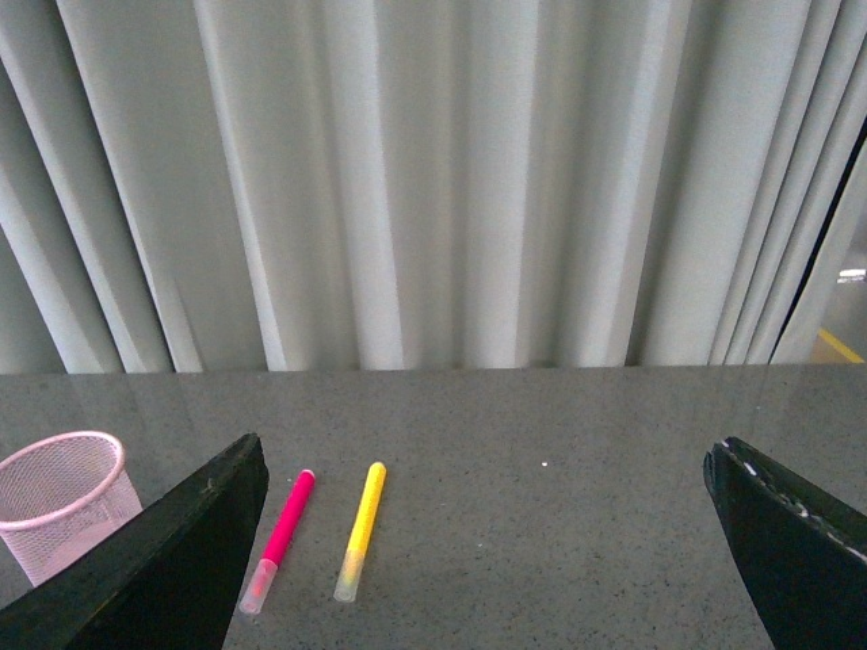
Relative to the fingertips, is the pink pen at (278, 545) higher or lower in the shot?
lower

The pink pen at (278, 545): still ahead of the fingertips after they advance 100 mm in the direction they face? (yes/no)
yes

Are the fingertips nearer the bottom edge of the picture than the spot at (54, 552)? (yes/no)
no

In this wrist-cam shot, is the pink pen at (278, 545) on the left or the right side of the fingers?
left

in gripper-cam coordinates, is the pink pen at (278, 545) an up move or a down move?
down

